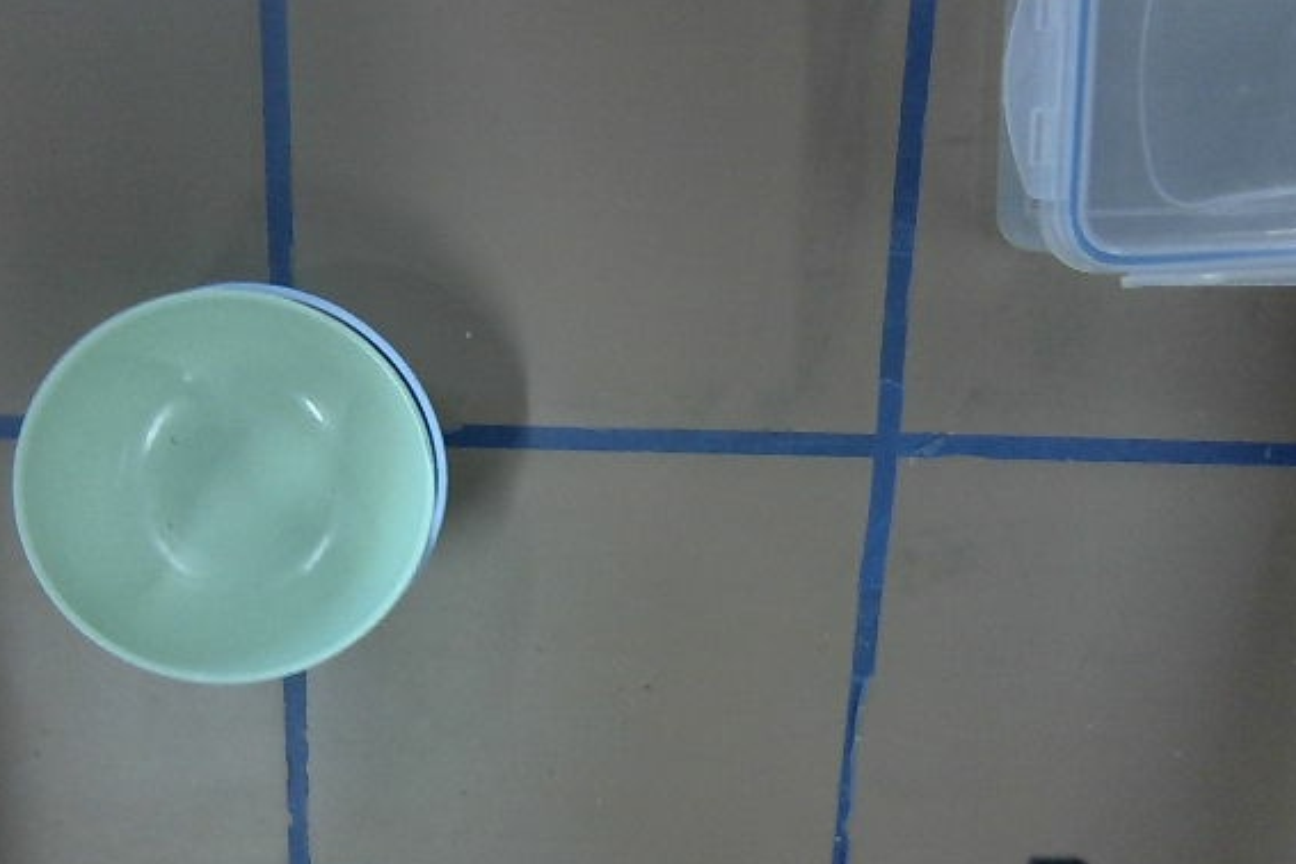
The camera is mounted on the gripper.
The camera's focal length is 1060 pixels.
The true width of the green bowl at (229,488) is 5.6 inches.
